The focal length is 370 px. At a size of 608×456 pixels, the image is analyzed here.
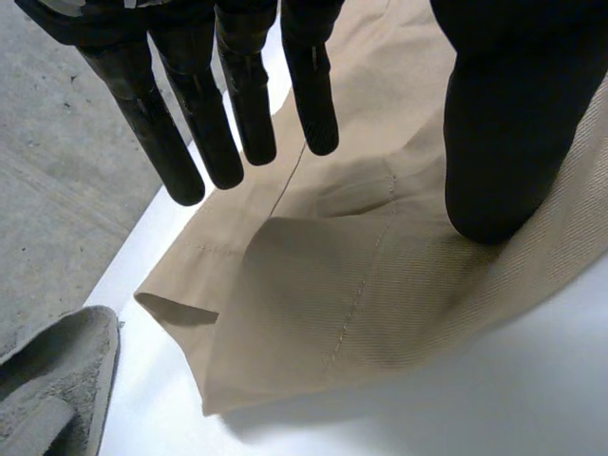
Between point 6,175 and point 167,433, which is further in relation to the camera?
point 6,175

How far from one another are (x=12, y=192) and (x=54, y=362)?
23.2 cm

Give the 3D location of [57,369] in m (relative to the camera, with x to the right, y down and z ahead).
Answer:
(-0.204, 0.114, 0.305)

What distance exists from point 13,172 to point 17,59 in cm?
14.0

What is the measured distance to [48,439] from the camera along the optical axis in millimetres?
186

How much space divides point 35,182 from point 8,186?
0.03m

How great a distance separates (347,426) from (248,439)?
4.3 cm

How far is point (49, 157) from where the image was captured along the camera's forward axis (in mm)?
456

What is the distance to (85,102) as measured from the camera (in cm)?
49.0

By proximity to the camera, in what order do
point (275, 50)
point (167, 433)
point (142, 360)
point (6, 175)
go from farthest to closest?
1. point (275, 50)
2. point (6, 175)
3. point (142, 360)
4. point (167, 433)

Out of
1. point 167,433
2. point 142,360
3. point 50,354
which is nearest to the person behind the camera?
point 167,433

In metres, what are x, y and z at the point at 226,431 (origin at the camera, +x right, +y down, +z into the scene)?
(-0.031, 0.079, 0.146)

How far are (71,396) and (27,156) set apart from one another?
13.29 inches

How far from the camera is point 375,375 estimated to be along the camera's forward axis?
121 mm

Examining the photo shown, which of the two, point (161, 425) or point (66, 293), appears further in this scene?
point (66, 293)

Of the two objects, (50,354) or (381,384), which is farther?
(50,354)

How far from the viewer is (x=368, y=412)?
11.5 cm

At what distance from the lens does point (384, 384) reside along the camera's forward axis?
118mm

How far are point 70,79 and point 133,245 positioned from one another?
0.24 m

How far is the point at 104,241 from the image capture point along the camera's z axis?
0.49 meters

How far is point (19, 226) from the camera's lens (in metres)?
0.43

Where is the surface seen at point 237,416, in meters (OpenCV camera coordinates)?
(-0.027, 0.074, 0.148)

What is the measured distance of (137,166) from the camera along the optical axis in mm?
527
